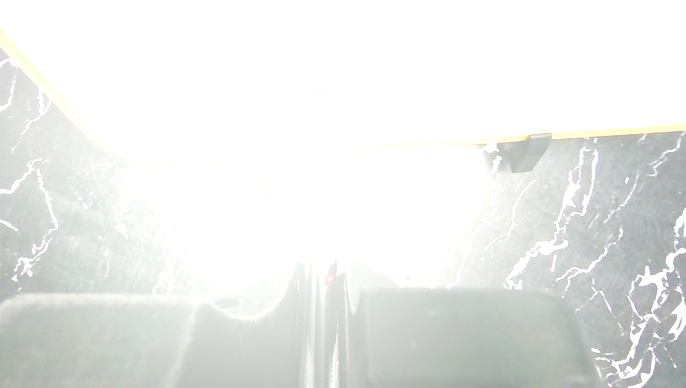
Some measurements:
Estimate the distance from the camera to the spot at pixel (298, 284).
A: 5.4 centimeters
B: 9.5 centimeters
B
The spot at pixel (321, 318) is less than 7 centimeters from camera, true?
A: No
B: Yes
A
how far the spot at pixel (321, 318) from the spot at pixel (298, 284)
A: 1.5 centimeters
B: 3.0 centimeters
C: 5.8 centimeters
B
